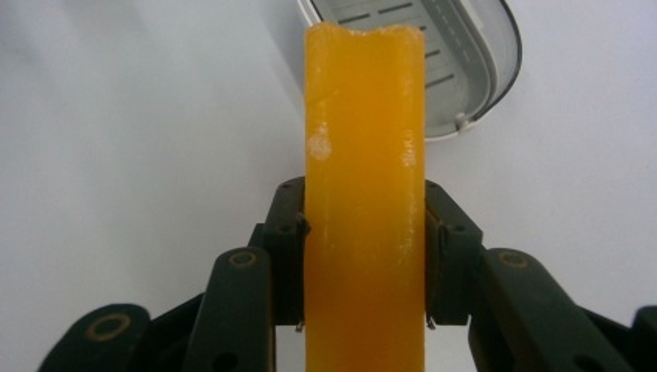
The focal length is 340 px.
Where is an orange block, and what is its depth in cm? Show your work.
Pixel: (363, 208)
Edge pixels: (306, 197), (423, 197)
Span in pixels = 423 − 306 = 117 px
True span ≈ 2.8 cm
Depth = focal length × true span / span in pixels = 340 × 2.8 / 117 = 8.1 cm
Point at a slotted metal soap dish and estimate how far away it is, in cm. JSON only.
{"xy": [473, 50], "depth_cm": 18.3}
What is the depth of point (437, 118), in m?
0.180
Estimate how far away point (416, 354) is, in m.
0.080
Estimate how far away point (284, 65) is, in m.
0.215
